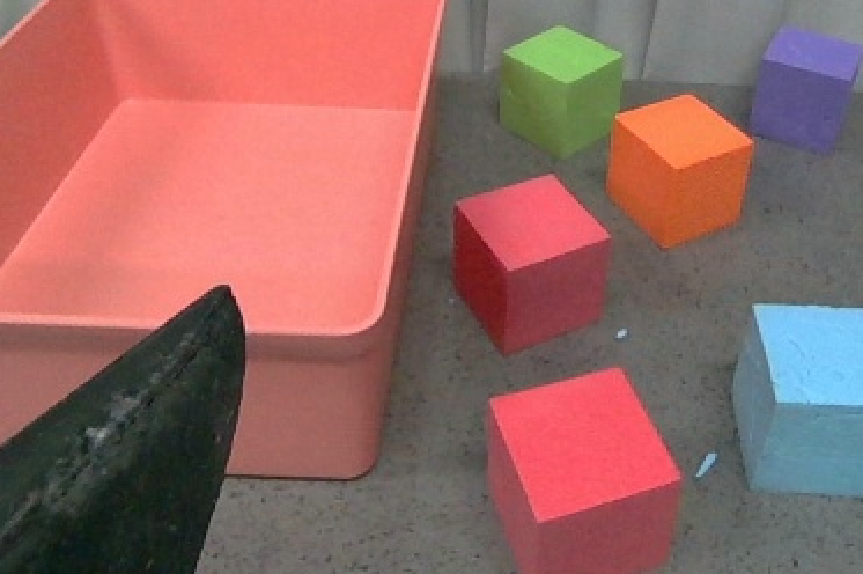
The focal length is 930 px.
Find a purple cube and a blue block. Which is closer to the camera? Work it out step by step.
Purple cube: at (808, 70), depth ≈ 63.6 cm
Blue block: at (824, 408), depth ≈ 38.7 cm
Depths: 38.7 < 63.6
Closer to the camera: blue block
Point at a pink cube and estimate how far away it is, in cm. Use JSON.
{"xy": [581, 475], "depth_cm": 35.2}
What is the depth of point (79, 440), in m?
0.07
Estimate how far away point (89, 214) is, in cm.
55.9
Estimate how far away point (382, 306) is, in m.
0.36
